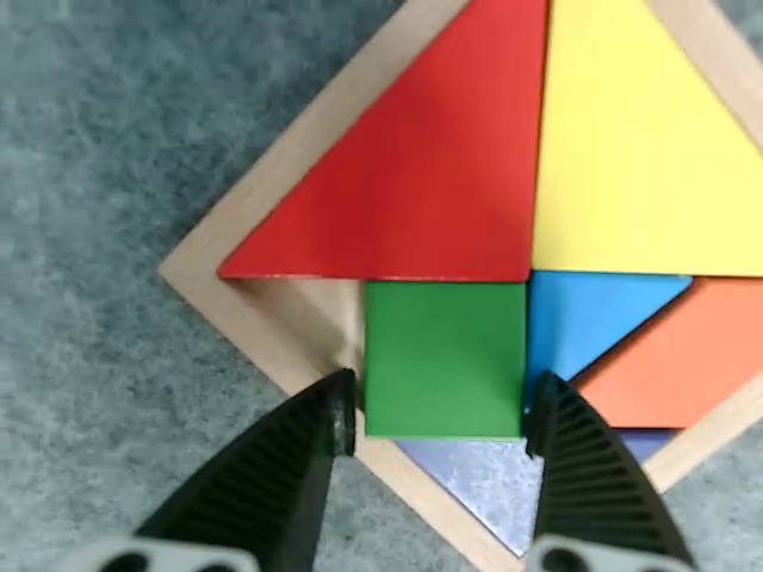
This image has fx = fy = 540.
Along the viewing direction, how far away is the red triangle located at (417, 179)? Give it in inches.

4.5

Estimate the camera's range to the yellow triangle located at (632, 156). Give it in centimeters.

11.1

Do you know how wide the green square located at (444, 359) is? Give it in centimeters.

3.6

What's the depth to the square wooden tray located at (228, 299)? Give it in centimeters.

12.3

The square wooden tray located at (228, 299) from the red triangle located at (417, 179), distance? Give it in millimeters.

51

